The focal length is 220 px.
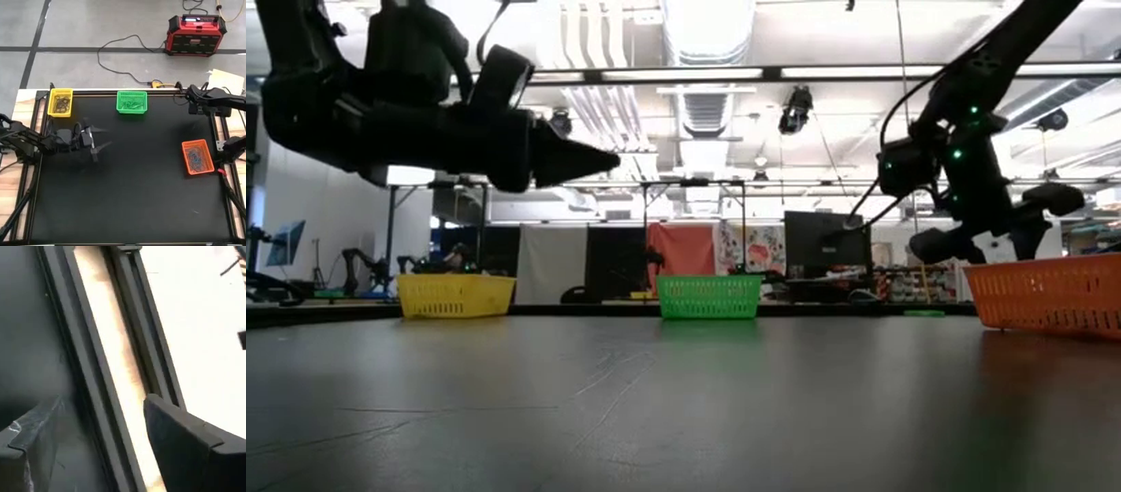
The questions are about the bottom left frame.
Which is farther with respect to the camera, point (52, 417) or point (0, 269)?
point (0, 269)

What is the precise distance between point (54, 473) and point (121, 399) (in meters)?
0.07

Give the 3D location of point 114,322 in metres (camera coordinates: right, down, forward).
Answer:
(-0.007, -0.036, 0.173)

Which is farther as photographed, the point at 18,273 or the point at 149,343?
the point at 149,343

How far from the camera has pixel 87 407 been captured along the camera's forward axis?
0.17 m

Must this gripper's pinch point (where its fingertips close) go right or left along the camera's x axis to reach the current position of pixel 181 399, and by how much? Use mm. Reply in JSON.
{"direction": "right", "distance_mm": 53}

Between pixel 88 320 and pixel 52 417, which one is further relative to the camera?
pixel 88 320

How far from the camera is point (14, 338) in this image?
146 mm

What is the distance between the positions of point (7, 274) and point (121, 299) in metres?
0.09

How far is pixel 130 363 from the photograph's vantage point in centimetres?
17.6

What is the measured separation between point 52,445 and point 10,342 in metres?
0.10

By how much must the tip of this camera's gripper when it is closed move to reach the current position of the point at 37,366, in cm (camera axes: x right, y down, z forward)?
(-5.4, -2.1, 4.2)

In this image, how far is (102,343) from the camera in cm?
16.6

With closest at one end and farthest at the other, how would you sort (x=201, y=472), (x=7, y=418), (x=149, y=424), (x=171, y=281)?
(x=201, y=472)
(x=149, y=424)
(x=7, y=418)
(x=171, y=281)

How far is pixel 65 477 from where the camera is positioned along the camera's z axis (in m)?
0.15

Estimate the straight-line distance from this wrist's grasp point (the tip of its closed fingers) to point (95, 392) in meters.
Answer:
0.05

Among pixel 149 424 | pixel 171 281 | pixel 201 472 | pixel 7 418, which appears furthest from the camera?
pixel 171 281

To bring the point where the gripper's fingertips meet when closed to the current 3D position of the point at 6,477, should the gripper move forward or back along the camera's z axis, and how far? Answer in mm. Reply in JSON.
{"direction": "back", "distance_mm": 67}

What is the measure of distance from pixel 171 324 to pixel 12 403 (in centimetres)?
14.3

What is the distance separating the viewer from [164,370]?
0.19m

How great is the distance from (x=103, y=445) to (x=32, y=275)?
0.14 m

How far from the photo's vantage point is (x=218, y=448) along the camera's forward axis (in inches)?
2.47

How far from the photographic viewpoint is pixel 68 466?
154mm

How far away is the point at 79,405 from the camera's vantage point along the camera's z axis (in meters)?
0.16

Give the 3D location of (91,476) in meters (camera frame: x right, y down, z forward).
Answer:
(-0.024, 0.080, 0.161)

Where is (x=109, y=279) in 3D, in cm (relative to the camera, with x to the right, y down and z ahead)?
(-1.1, -7.1, 17.4)

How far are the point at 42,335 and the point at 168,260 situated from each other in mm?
130
